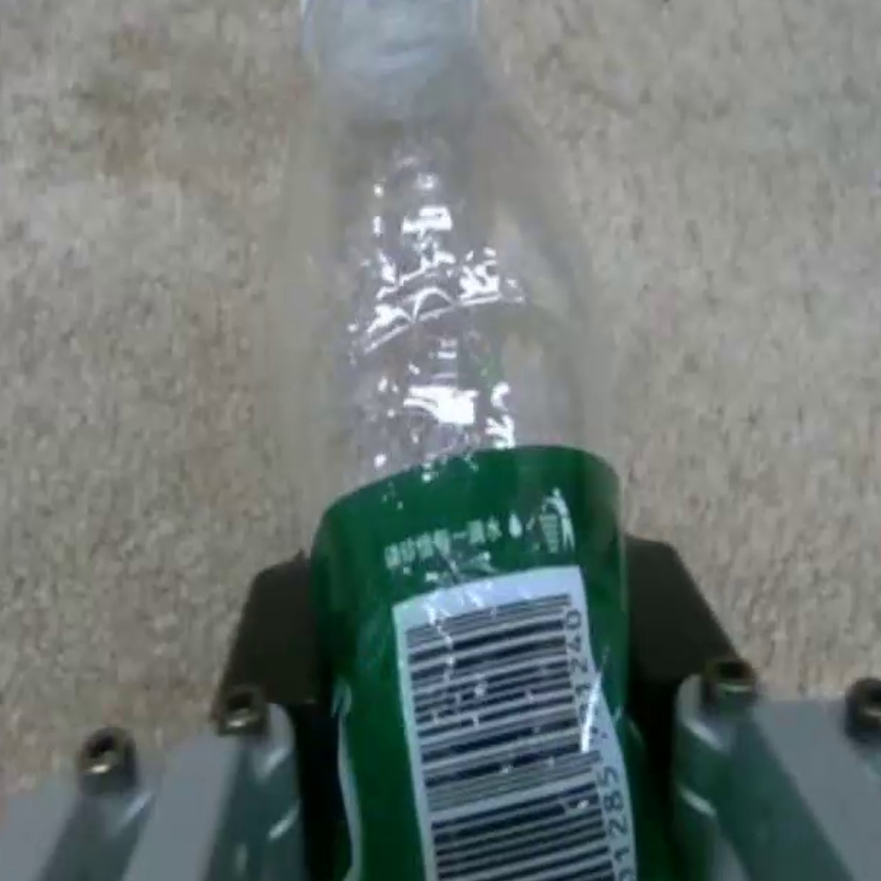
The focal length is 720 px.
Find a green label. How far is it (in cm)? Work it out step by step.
Location: (469, 575)
Edge pixels: (340, 733), (622, 719)
Size in pixels = √((622 - 340)² + (733 - 719)²) = 282 px
Actual size ≈ 3.9 cm
Distance = focal length · actual size / size in pixels = 720 · 3.9 / 282 = 10.0 cm
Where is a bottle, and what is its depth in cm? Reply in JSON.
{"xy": [502, 858], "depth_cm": 9.2}
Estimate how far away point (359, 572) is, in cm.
10.6
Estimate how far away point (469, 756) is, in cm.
9.5
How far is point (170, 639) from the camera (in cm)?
12.2
